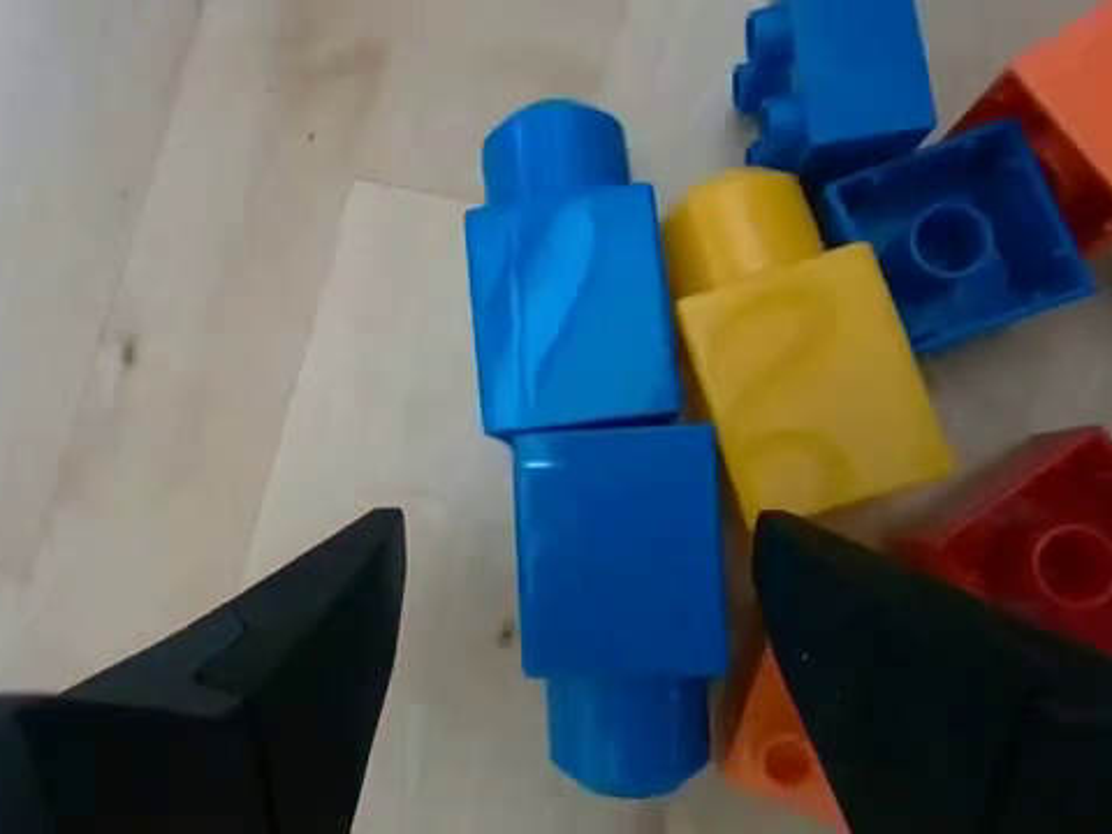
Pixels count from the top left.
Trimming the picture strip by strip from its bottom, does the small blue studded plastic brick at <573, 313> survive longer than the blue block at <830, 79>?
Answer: no
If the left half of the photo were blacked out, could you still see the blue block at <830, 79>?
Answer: yes
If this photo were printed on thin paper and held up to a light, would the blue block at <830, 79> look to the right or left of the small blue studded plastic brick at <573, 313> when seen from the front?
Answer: right
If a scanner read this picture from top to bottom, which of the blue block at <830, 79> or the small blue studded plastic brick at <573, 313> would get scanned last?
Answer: the small blue studded plastic brick
